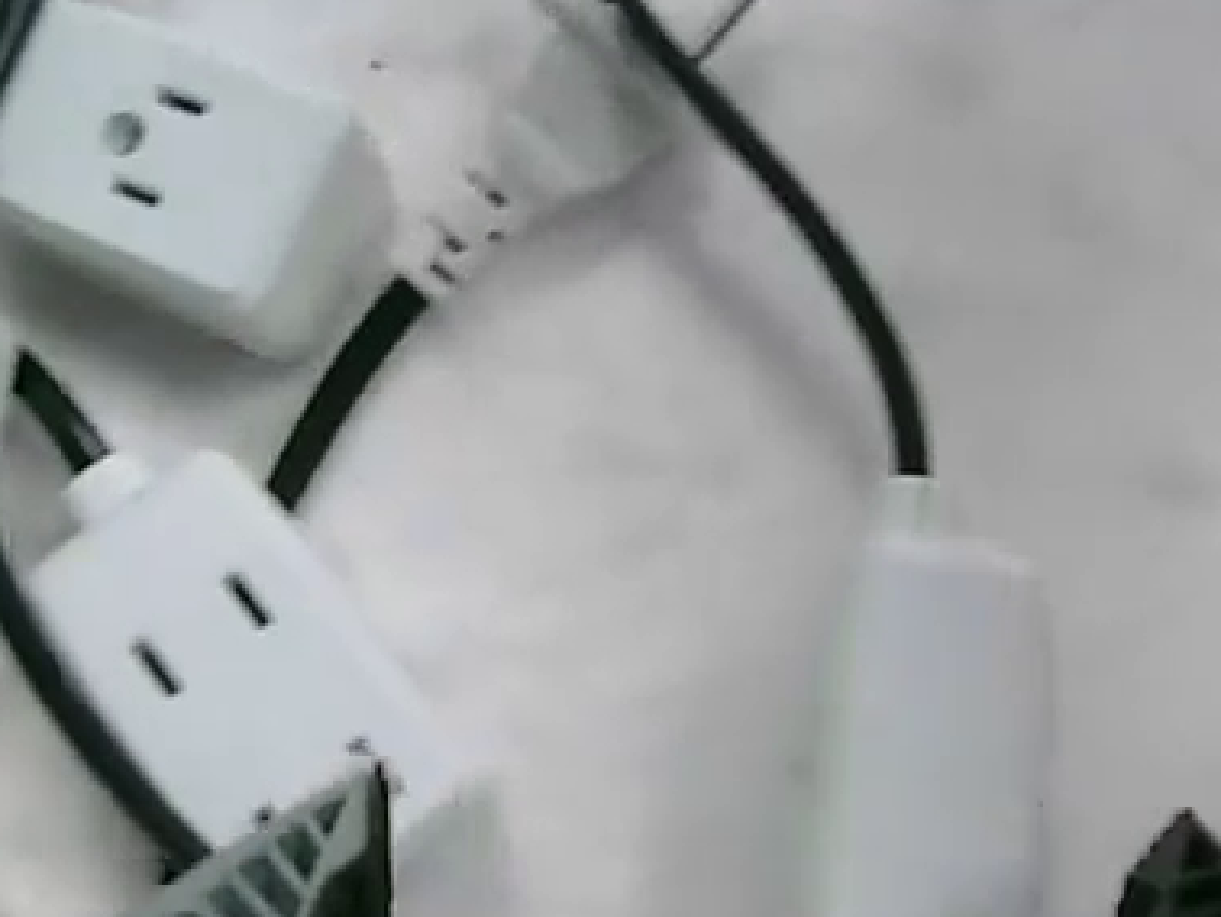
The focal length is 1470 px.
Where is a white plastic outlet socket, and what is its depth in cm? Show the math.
Location: (234, 647)
Edge pixels: (126, 746), (347, 594)
Size in the image = sqrt((347 - 126)^2 + (746 - 594)^2) = 268 px
Actual size: about 2.8 cm
Distance = focal length * actual size / size in the image = 1470 * 2.8 / 268 = 15.4 cm
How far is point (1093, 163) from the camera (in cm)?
14.9
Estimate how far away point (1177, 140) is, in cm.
14.8
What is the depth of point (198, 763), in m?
0.154
